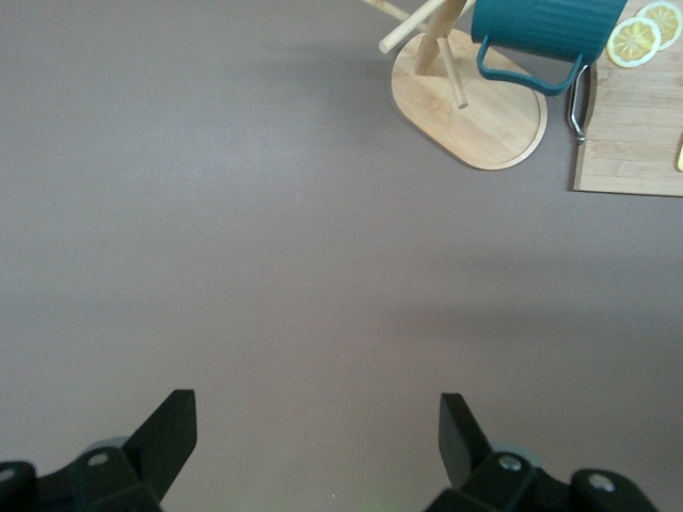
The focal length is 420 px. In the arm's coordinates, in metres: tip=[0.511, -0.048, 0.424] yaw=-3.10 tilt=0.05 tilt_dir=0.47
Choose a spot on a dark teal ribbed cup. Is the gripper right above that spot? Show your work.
Dark teal ribbed cup: pixel (570, 31)
Going straight down, the gripper lands at: (351, 271)
Gap right in the picture ≈ 0.170 m
Gap up in the picture ≈ 0.208 m
Picture right, in the arm's axes = (cos(yaw), sin(yaw)) = (cos(-3.10), sin(-3.10)) = (-0.999, -0.042)
Picture up, in the arm's axes = (-sin(yaw), cos(yaw)) = (0.042, -0.999)
Move = gap right × picture right + gap up × picture up = 0.170 × (-0.999, -0.042) + 0.208 × (0.042, -0.999) = (-0.161, -0.215) m
Target = tip + move = (0.511, -0.048) + (-0.161, -0.215) = (0.350, -0.263) m
Length of the move = √((-0.161)² + (-0.215)²) = 0.269 m
Lined up (within 0.02 m)? 0.269 ≥ 0.02, so no
